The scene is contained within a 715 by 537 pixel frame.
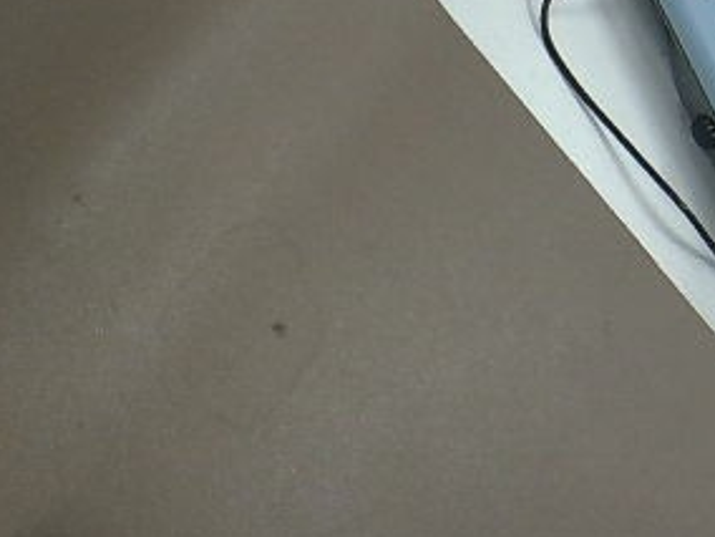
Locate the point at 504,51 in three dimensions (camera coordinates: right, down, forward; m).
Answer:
(0.065, -0.096, 0.518)

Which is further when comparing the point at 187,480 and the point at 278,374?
the point at 278,374

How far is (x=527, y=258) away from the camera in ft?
1.136

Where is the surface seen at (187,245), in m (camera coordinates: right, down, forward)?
(-0.041, -0.005, 0.279)

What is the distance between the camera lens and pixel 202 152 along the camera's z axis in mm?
287

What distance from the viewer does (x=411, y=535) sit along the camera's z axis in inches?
11.87

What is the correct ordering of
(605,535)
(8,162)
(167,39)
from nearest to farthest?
(8,162), (167,39), (605,535)

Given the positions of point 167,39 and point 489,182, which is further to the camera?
point 489,182

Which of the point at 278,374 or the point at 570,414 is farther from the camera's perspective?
the point at 570,414

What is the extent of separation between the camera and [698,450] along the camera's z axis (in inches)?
14.65

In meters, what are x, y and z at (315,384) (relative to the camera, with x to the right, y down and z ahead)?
(-0.010, 0.029, 0.293)

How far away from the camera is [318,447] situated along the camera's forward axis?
0.290 m

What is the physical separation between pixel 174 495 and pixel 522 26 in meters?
0.329

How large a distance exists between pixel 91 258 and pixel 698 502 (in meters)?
0.205

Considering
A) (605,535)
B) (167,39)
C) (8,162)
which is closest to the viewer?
(8,162)

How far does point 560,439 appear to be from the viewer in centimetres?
33.9

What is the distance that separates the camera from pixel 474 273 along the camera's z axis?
333 millimetres

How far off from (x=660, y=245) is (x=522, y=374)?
0.784 ft

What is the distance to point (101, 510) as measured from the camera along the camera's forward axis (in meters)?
0.253

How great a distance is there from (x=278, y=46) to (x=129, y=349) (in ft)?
0.307

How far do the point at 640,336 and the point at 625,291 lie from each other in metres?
0.014

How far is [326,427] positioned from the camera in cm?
29.3

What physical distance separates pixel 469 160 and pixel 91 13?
0.120 metres
